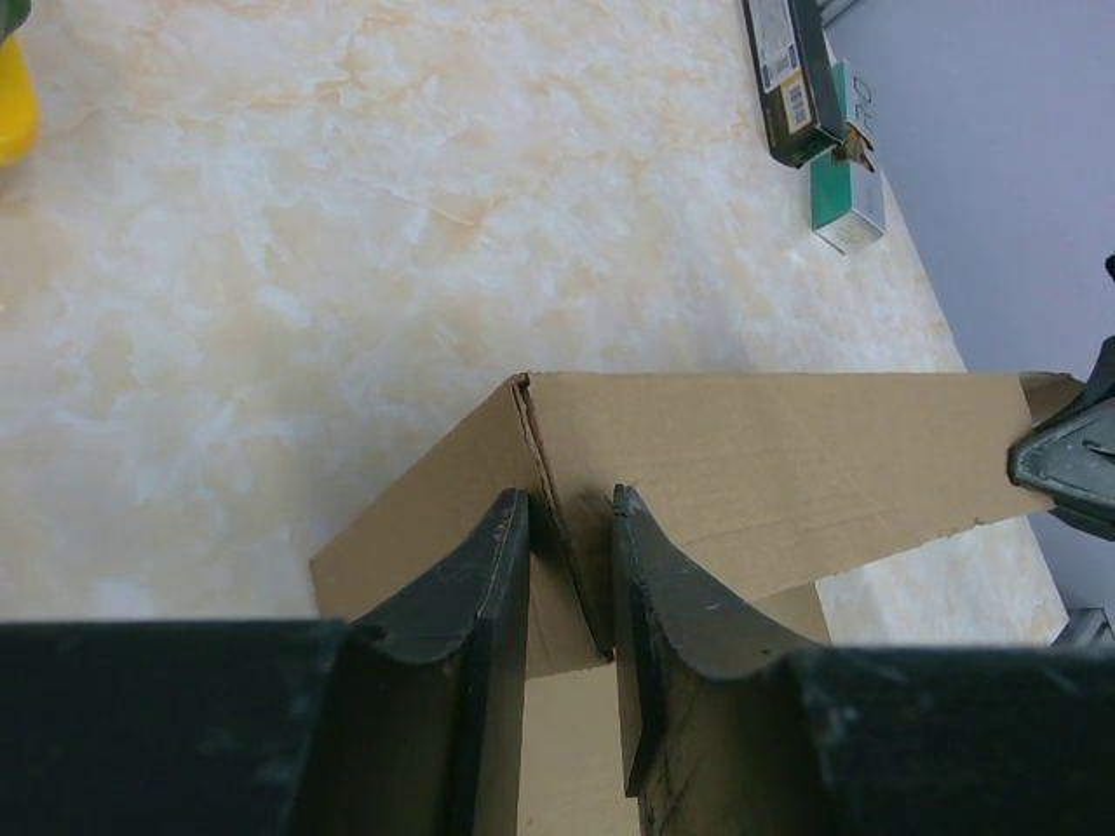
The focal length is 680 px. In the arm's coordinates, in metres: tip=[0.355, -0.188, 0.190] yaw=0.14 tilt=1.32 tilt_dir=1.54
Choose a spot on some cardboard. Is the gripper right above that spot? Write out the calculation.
Cardboard: at (788, 479)
Spot straight below the gripper: (570, 506)
Gap right in the picture ≈ 0.072 m
Gap up in the picture ≈ 0.019 m
Picture right, in the arm's axes = (cos(yaw), sin(yaw)) = (cos(0.14), sin(0.14)) = (0.990, 0.140)
Picture up, in the arm's axes = (-sin(yaw), cos(yaw)) = (-0.140, 0.990)
Move = gap right × picture right + gap up × picture up = 0.072 × (0.990, 0.140) + 0.019 × (-0.140, 0.990) = (0.069, 0.029) m
New position = tip + move = (0.355, -0.188) + (0.069, 0.029) = (0.424, -0.159) m
Distance to move = √(0.069² + 0.029²) = 0.075 m
Lined up (within 0.02 m)? 0.075 ≥ 0.02, so no
